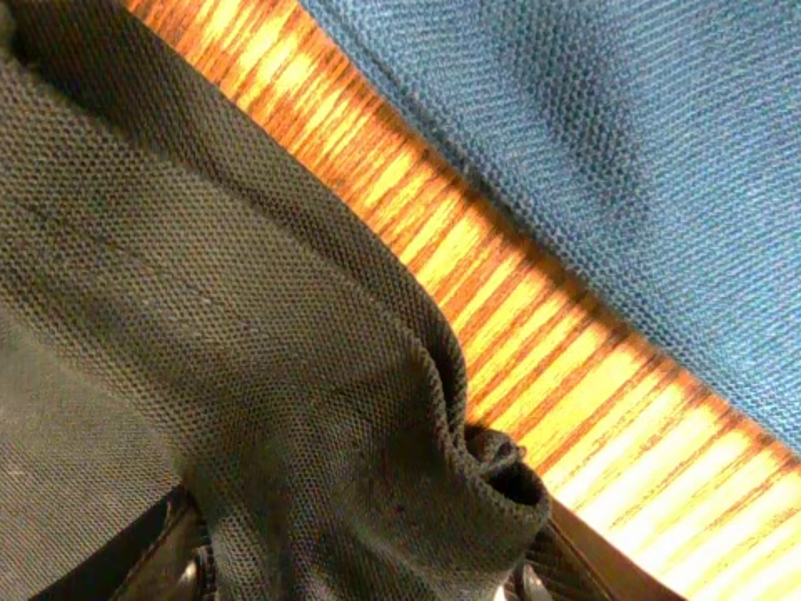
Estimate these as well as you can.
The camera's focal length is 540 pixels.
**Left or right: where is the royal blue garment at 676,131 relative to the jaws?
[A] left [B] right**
B

